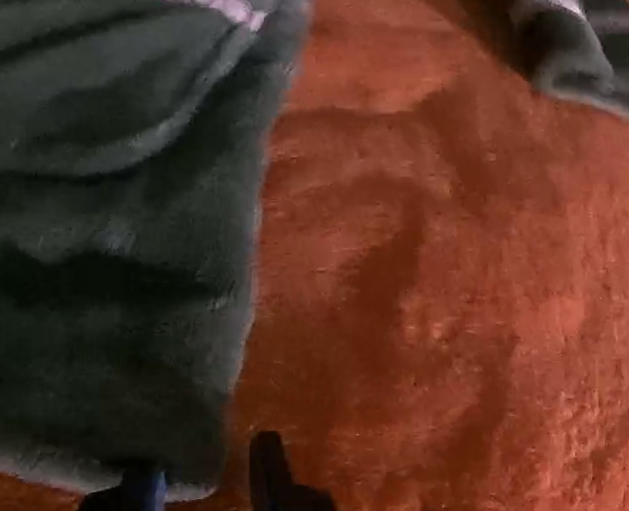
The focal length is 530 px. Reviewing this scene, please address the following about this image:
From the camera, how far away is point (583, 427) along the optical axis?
0.17 meters

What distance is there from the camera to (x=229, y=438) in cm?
14.1

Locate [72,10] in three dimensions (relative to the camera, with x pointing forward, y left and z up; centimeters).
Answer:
(16.0, 8.1, 9.1)

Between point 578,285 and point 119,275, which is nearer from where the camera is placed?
point 119,275

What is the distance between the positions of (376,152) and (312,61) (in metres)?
0.06

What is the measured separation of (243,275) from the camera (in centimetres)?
15.2

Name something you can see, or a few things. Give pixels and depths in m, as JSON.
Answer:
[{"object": "blanket", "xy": [509, 331], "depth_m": 0.186}]

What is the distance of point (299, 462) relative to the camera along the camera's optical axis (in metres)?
0.14

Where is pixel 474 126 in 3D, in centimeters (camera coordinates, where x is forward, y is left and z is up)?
(24.0, -7.8, 6.2)

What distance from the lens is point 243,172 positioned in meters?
0.17

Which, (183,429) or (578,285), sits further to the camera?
(578,285)

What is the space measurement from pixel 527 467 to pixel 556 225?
0.11 meters

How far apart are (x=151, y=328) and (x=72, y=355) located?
2.3cm

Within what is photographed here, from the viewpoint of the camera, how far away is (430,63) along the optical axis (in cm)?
25.6

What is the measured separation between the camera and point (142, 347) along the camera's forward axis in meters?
0.13

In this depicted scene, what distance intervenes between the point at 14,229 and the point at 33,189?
1.5cm

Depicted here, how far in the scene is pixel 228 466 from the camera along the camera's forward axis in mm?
137
